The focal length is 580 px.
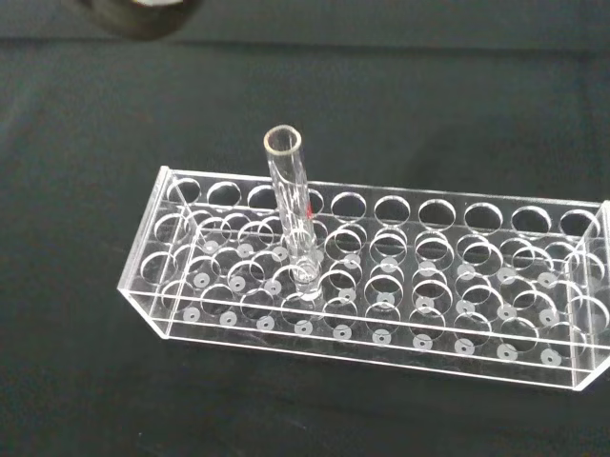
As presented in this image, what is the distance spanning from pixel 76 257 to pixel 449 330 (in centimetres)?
25.2

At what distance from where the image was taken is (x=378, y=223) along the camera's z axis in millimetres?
315

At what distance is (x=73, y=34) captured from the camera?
52.5 centimetres

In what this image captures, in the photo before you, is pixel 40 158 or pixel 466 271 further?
pixel 40 158

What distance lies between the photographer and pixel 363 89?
0.460 meters

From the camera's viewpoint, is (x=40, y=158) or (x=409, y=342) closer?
(x=409, y=342)

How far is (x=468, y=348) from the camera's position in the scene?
0.341 meters

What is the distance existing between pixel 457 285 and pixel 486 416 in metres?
0.078

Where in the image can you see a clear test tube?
[289, 209]

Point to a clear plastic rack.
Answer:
(381,276)

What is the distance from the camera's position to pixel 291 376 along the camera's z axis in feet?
1.133

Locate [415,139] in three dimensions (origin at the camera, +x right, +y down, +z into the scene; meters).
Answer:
(0.079, -0.067, 0.430)

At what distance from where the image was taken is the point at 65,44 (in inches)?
20.43

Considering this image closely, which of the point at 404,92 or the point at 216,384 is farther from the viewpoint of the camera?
the point at 404,92

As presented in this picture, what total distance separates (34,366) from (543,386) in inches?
11.93

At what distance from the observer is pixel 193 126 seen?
17.96 inches

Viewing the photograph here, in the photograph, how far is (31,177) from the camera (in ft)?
1.453

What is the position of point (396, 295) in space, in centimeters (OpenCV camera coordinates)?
(5.4, 4.1, 35.7)

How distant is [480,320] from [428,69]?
8.52 inches
